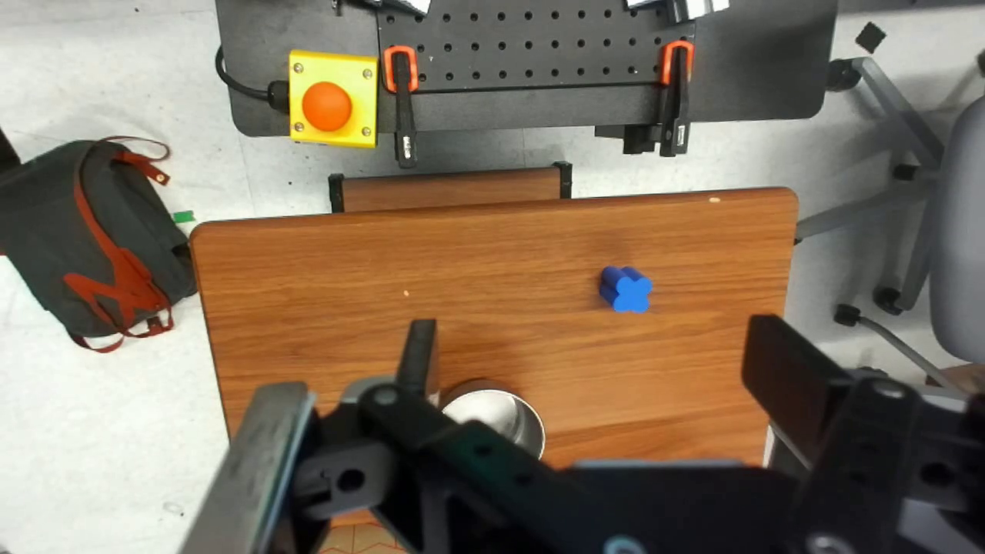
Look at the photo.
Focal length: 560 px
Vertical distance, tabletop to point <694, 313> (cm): 0
